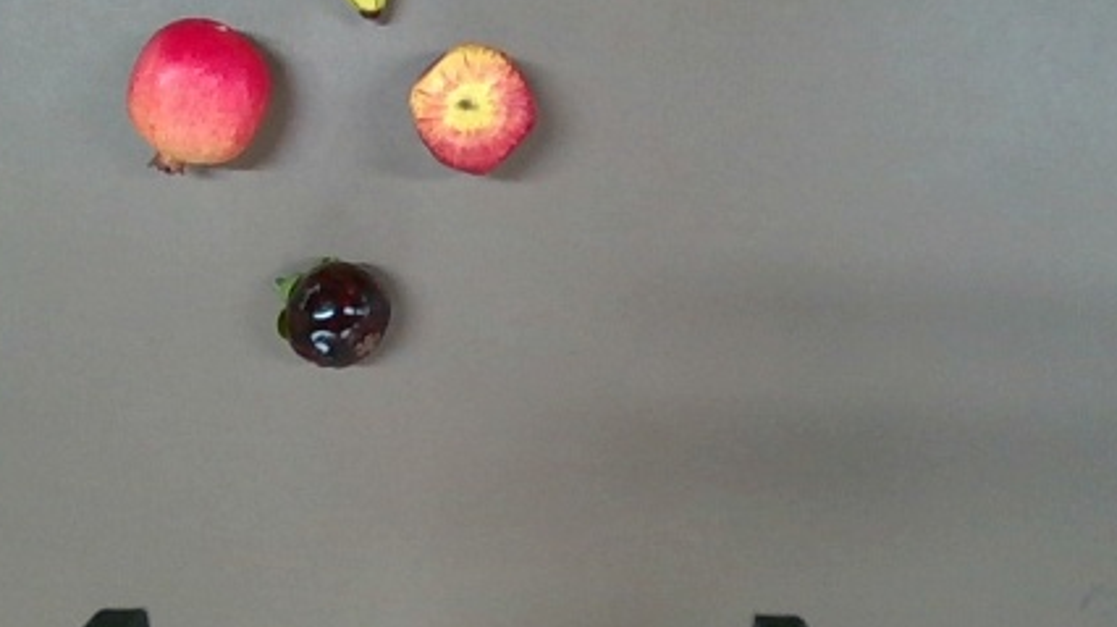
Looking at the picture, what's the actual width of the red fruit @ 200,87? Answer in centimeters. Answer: It measures about 6.8 cm.
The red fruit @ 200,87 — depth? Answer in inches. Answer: I'd say 21.0 in.
